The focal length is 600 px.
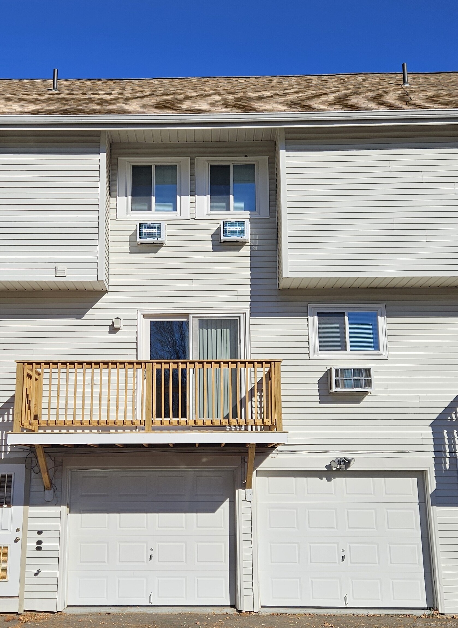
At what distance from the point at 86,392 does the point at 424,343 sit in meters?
5.27

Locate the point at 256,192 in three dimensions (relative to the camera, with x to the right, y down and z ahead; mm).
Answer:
(459, -2018, 9922)

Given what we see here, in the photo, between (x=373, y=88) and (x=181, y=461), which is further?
(x=373, y=88)

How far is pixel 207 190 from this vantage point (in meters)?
9.90

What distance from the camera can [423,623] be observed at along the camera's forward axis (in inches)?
322

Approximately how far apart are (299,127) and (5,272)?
4.99 meters

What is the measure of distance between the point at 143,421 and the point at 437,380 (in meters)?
4.52

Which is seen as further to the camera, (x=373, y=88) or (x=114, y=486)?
(x=373, y=88)

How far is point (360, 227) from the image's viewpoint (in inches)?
360

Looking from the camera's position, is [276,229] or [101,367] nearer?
[101,367]

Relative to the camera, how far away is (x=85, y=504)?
9000mm

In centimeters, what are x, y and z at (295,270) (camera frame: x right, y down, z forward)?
(99, -65, 895)

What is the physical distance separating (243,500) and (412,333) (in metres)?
3.66

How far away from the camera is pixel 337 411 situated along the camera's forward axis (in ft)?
29.9

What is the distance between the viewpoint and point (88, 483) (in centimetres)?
907

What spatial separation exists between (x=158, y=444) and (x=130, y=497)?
37.2 inches

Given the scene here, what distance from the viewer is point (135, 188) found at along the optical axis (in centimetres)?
997

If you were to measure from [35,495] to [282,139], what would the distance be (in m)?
6.61

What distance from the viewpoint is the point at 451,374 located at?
9242 millimetres

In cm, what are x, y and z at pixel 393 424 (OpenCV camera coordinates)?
(250, 168, 908)

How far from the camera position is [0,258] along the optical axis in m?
8.96
